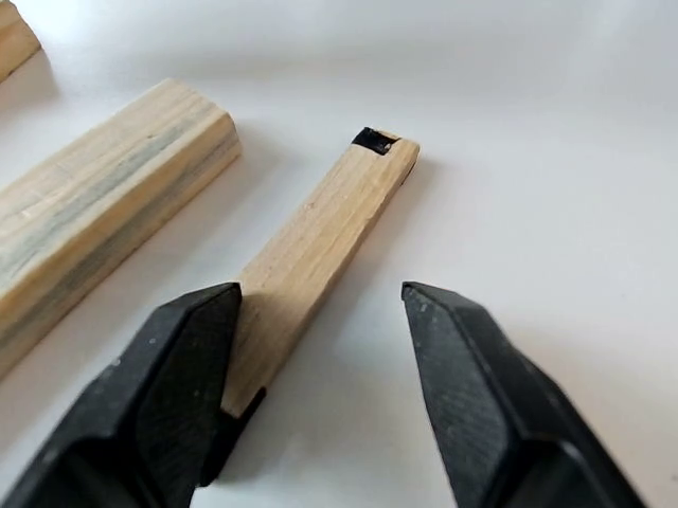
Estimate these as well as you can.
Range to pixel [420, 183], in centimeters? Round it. Around 14 centimeters.
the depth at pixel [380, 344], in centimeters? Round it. The depth is 11 centimeters.
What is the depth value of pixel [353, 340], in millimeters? 107 millimeters from the camera.
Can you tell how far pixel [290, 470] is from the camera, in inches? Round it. The camera is 3 inches from pixel [290, 470].
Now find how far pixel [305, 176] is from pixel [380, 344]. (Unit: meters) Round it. It's about 0.08 meters.
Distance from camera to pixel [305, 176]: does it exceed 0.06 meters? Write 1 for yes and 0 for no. 1
